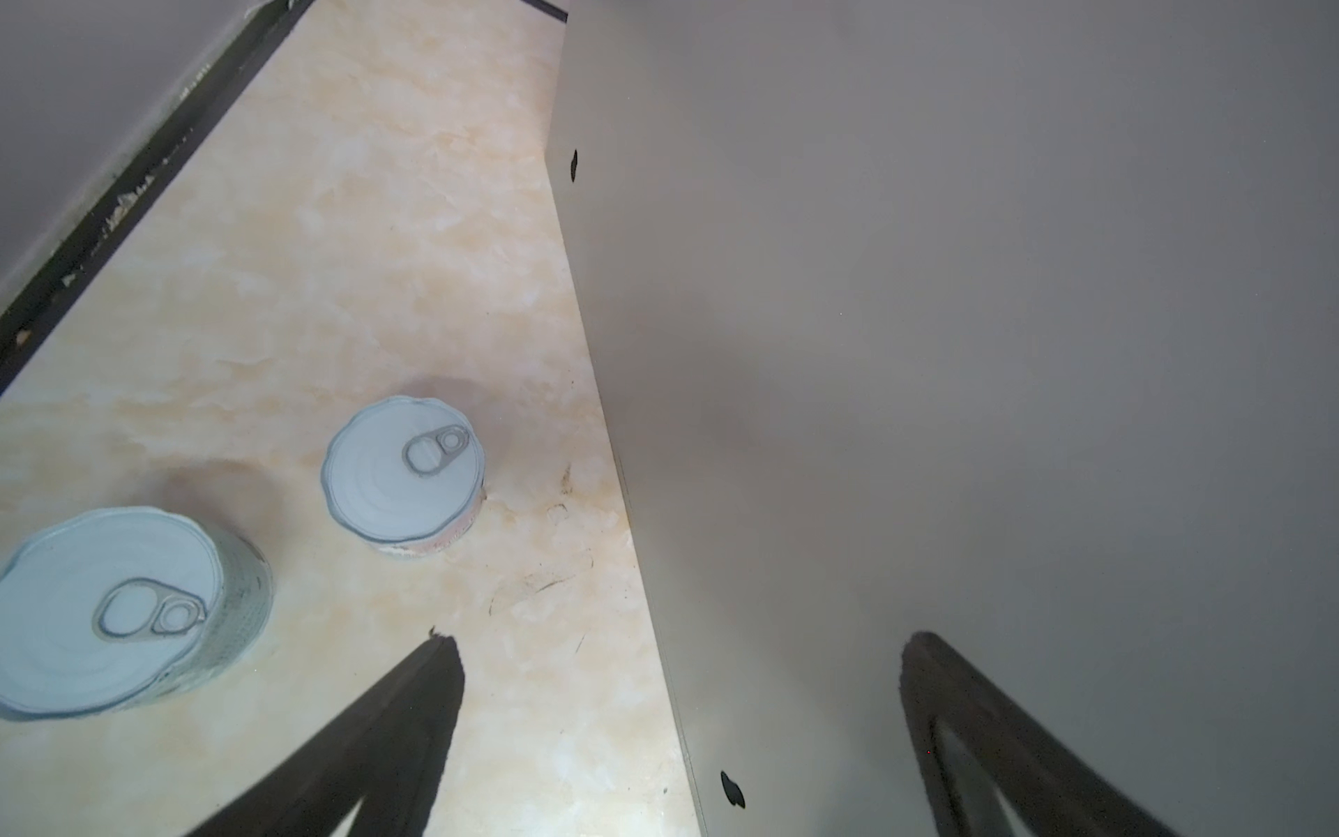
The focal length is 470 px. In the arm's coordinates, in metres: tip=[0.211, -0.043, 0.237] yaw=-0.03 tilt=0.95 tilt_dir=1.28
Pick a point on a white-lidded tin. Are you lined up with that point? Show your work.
White-lidded tin: at (402, 472)
Going straight down, the gripper lands at: (545, 645)
Offset right in the image ≈ -0.087 m
Offset up in the image ≈ 0.077 m
Image right, in the arm's axes = (cos(yaw), sin(yaw)) = (cos(-0.03), sin(-0.03)) = (1.000, -0.030)
Image up, in the arm's axes = (-sin(yaw), cos(yaw)) = (0.030, 1.000)
Move = offset right × image right + offset up × image up = -0.087 × (1.000, -0.030) + 0.077 × (0.030, 1.000) = (-0.085, 0.080) m
New position = tip + move = (0.211, -0.043) + (-0.085, 0.080) = (0.126, 0.037) m
Distance to move = √((-0.085)² + 0.080²) = 0.117 m
Lined up (within 0.02 m)? 0.117 ≥ 0.02, so no
